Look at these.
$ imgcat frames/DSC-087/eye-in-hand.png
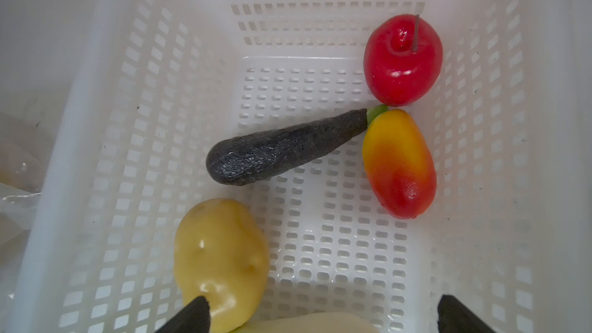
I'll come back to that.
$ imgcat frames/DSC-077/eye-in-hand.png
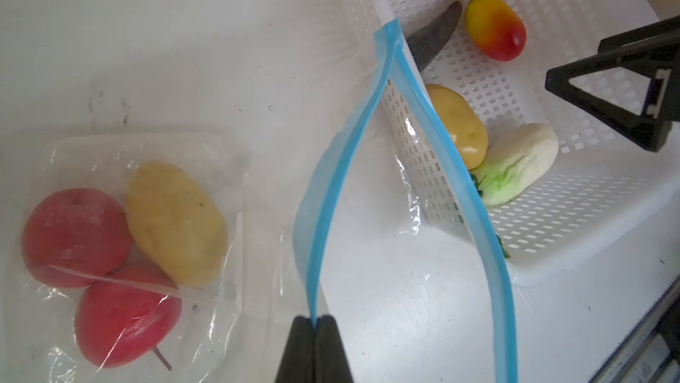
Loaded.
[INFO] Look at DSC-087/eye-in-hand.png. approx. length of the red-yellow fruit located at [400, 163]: 0.091 meters
